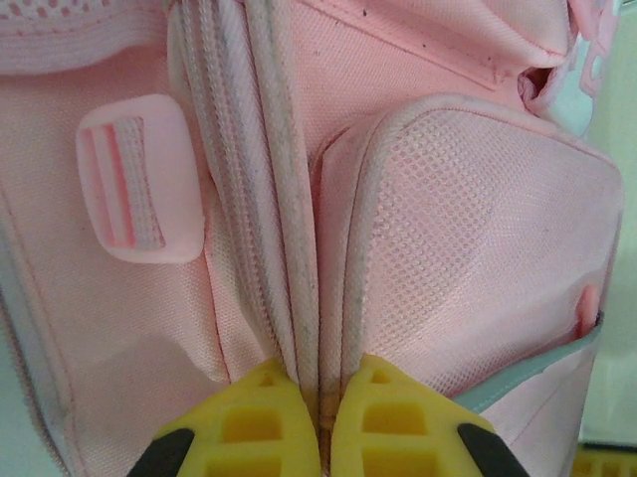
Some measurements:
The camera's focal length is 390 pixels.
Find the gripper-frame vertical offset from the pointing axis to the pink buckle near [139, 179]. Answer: up by 43 millimeters
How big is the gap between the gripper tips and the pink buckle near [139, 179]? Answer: 66 millimeters
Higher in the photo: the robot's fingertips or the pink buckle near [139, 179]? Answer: the pink buckle near [139, 179]
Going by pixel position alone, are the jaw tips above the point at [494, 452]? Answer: yes
